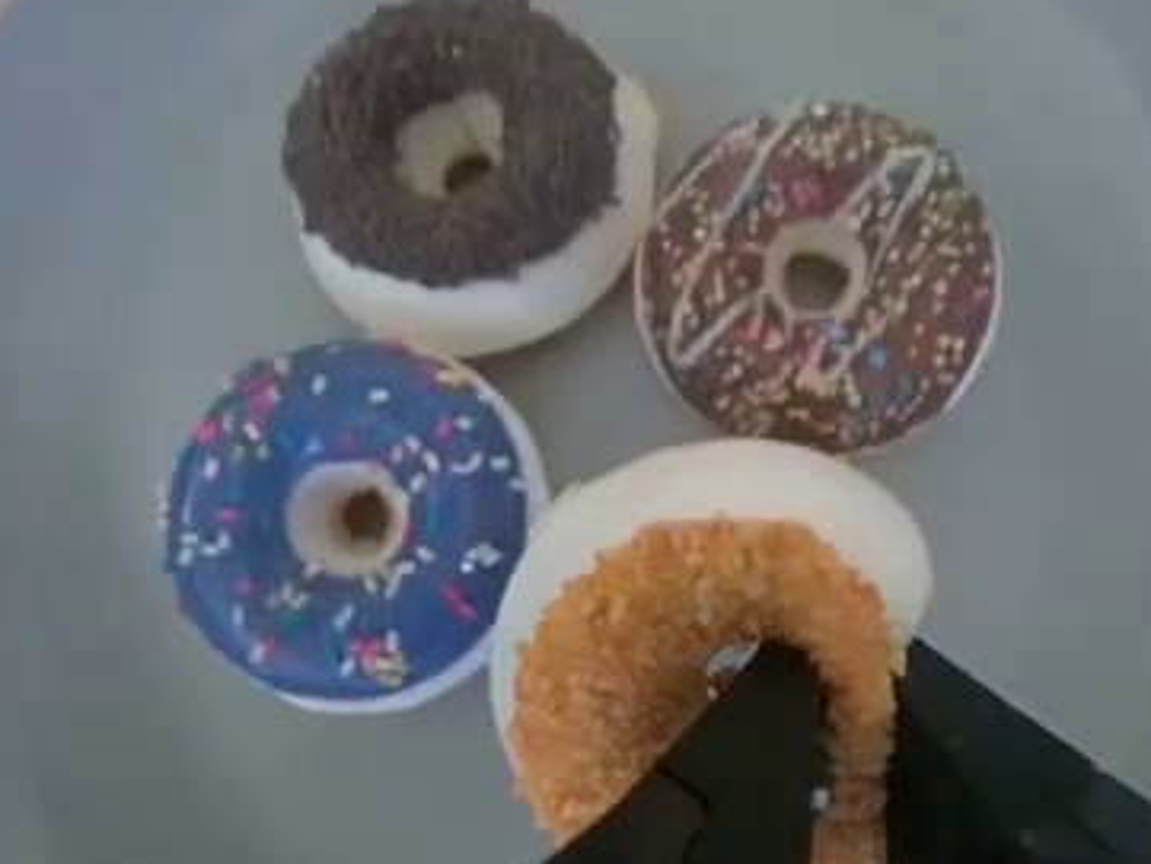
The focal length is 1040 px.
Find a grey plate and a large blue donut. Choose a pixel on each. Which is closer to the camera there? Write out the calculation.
Grey plate: at (1139, 486), depth ≈ 14.6 cm
Large blue donut: at (355, 642), depth ≈ 12.6 cm
Comparison: 12.6 < 14.6
Closer: large blue donut
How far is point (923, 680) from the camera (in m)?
0.096
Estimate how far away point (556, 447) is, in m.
0.150
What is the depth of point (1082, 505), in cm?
14.7
